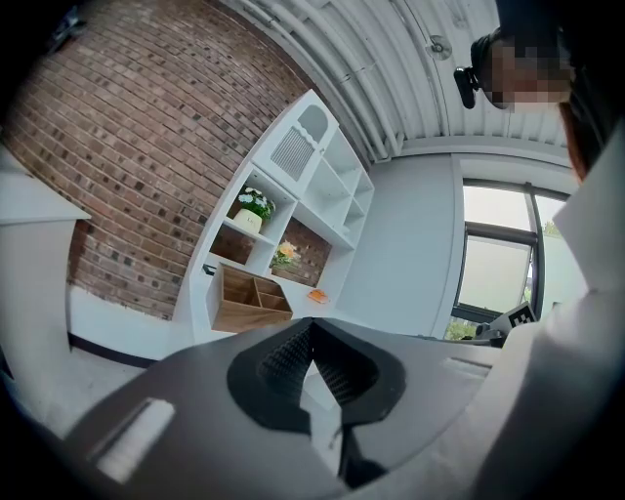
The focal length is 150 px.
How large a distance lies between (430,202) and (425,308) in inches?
39.67

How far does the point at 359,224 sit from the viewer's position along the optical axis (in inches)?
49.81

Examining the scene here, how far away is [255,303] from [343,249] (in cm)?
104.6

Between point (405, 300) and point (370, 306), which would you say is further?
point (370, 306)

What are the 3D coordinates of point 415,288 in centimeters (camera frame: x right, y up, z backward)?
(85.0, -34.2, -104.9)

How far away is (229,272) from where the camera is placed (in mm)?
361

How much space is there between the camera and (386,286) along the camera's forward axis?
3.926ft

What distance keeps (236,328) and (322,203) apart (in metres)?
1.096

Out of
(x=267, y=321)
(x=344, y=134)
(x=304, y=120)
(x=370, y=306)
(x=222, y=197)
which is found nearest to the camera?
(x=267, y=321)

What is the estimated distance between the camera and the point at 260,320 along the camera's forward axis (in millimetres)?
313

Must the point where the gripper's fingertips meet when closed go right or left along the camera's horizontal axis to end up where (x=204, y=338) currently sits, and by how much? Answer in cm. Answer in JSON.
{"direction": "left", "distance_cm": 20.8}

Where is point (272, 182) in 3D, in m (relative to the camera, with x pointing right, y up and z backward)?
(-0.178, 0.295, -0.623)

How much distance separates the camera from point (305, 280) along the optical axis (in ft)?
4.332

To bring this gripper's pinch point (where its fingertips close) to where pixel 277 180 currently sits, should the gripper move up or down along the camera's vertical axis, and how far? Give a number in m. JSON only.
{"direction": "up", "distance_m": 0.357}

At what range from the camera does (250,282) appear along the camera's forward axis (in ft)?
1.317

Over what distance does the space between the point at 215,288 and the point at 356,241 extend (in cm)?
110.5

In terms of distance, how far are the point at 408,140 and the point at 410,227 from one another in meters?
1.283

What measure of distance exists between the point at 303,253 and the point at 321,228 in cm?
32.4

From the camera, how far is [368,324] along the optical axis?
45.34 inches

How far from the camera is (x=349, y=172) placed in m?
1.174

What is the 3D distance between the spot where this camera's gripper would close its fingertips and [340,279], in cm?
113.3

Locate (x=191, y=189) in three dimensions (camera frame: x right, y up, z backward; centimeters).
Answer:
(-63.2, 30.1, -61.9)

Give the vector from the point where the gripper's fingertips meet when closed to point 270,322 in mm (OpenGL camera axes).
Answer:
(-110, -133, -223)

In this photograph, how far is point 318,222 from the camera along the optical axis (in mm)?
940

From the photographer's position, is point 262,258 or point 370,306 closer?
point 262,258

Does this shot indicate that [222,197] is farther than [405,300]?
No

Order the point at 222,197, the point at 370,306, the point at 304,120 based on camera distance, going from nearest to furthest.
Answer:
the point at 222,197 < the point at 304,120 < the point at 370,306
